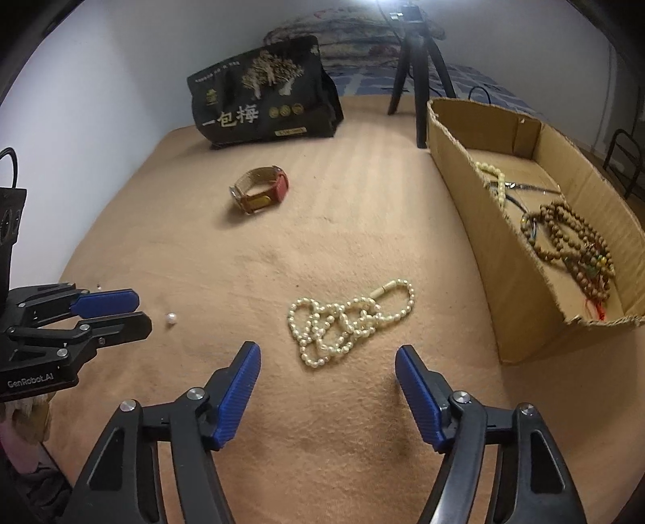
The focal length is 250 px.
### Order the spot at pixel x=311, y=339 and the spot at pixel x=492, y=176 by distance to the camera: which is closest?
The spot at pixel x=311, y=339, by the look of it.

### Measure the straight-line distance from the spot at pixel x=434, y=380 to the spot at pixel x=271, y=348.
Roughly 4 inches.

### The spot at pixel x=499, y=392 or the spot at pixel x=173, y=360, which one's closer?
The spot at pixel x=499, y=392, it seems.

